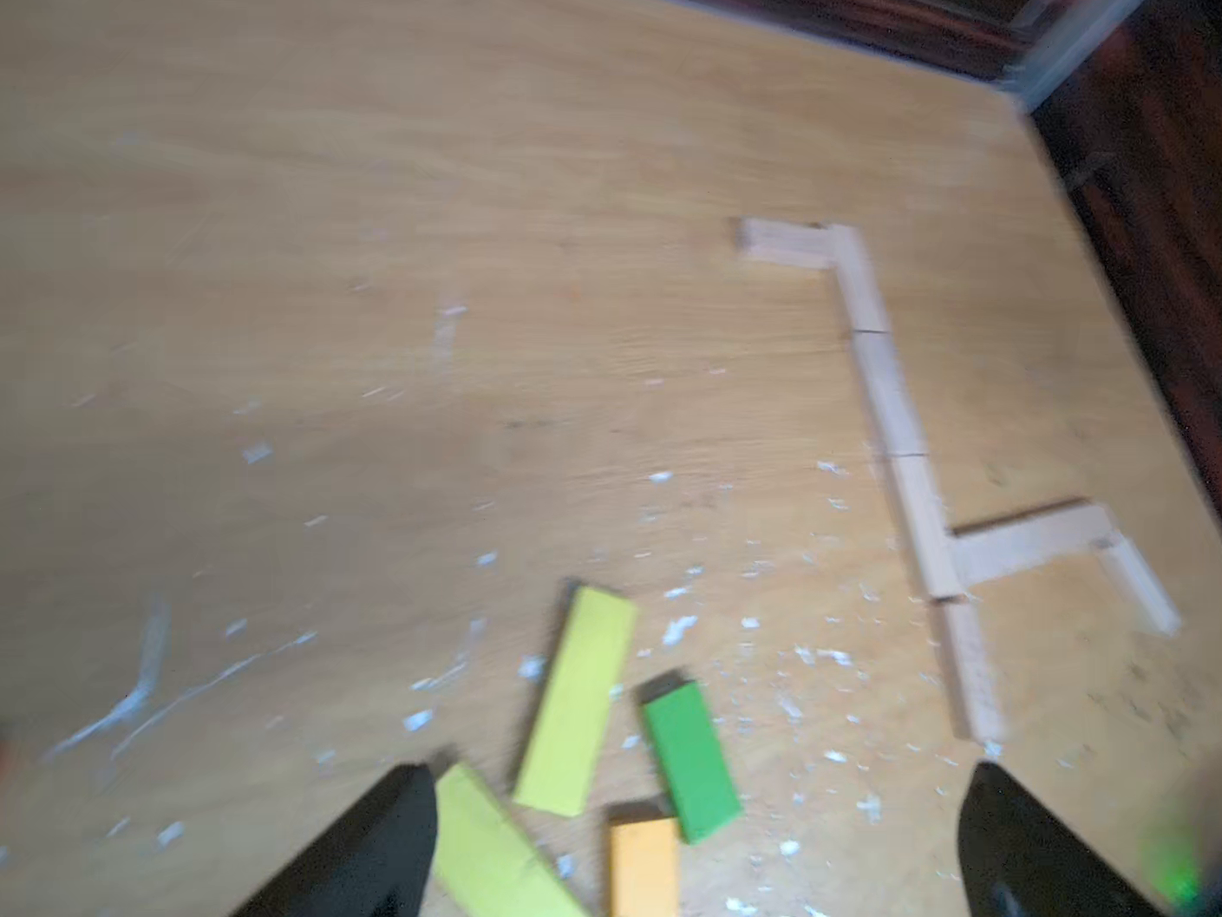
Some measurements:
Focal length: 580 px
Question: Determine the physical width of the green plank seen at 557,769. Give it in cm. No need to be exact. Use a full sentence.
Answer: A grasp on the green plank seen at 557,769 requires a jaw opening of about 3 cm.

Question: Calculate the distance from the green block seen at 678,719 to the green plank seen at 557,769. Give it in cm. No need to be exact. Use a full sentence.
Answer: Between the green block seen at 678,719 and the green plank seen at 557,769, the distance is 6 cm.

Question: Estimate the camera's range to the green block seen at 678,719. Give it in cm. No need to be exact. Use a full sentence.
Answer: The distance from the camera to the green block seen at 678,719 is 28 cm.

